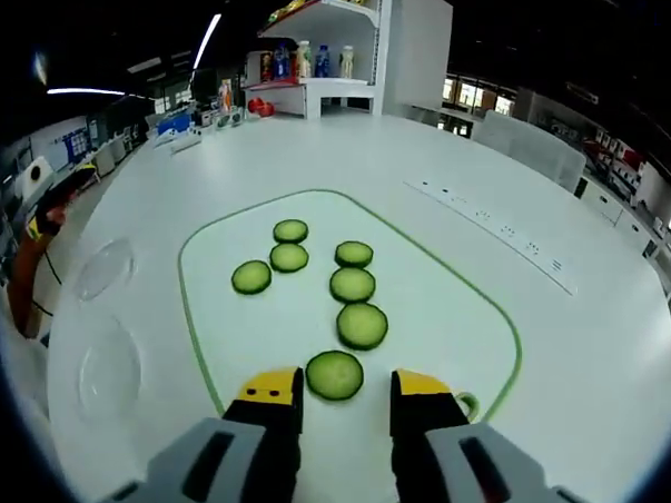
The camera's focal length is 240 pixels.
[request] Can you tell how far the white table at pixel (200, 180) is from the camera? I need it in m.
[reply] 0.35 metres
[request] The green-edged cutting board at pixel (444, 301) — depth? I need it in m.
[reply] 0.16 metres
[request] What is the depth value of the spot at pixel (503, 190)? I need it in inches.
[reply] 14 inches
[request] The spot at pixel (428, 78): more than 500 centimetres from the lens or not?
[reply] no
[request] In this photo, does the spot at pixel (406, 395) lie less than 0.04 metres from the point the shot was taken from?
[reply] no
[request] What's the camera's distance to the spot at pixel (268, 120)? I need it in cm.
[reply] 79 centimetres
